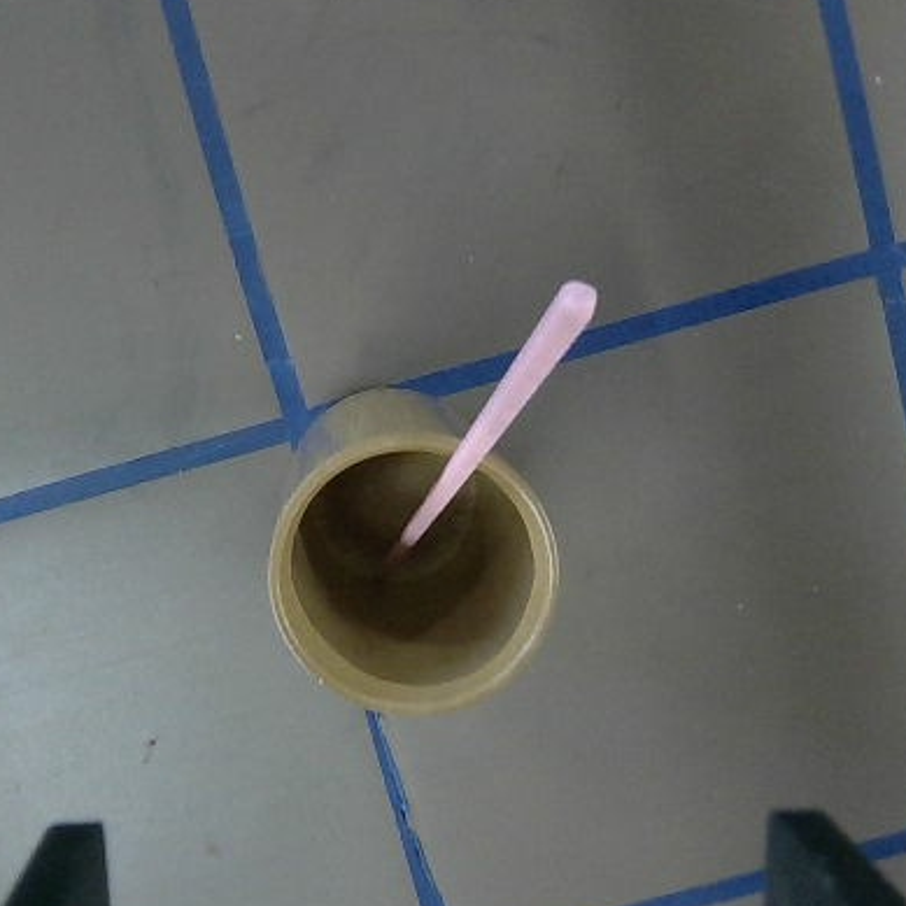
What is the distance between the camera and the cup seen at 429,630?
Roughly 36.7 cm from the viewpoint.
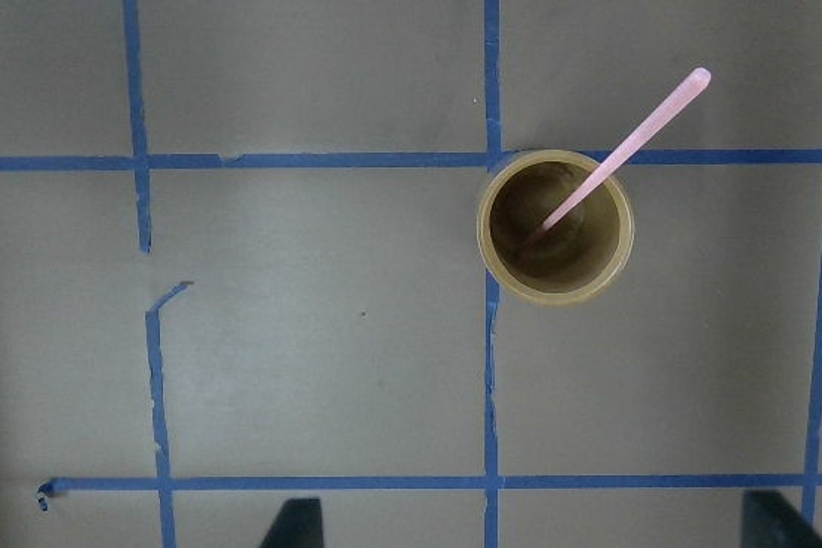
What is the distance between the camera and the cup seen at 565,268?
Roughly 43.5 cm from the viewpoint.
